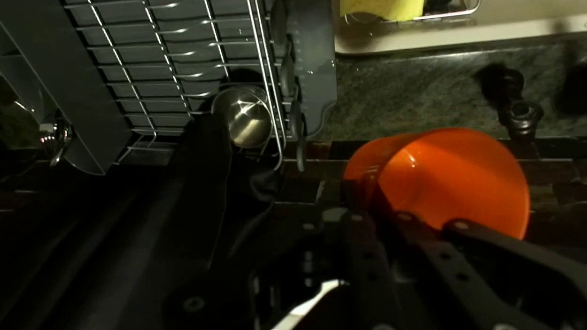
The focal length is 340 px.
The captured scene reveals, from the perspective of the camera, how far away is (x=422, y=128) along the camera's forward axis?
0.531 metres

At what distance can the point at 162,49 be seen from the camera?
50.6 cm

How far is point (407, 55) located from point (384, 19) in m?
0.070

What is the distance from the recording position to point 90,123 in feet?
1.727

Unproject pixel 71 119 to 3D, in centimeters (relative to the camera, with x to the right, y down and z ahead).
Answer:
(-31.4, -6.4, 49.1)

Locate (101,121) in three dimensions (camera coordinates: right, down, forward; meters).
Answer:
(-0.306, -0.070, 0.554)

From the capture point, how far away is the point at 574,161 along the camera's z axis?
17.71 inches

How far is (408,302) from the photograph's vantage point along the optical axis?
3.44 inches

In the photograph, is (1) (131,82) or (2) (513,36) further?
(1) (131,82)

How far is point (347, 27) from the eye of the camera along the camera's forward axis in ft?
1.676

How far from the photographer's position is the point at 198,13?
459 mm

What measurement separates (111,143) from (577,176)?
67.6 centimetres

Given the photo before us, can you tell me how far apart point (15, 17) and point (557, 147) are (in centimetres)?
71.2

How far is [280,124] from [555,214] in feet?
1.157

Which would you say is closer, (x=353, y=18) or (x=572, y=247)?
(x=572, y=247)

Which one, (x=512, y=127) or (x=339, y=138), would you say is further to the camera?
(x=339, y=138)

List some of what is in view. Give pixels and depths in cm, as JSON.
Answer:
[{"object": "cup", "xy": [455, 180], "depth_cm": 19.1}]

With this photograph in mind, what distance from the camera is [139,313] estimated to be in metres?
0.373
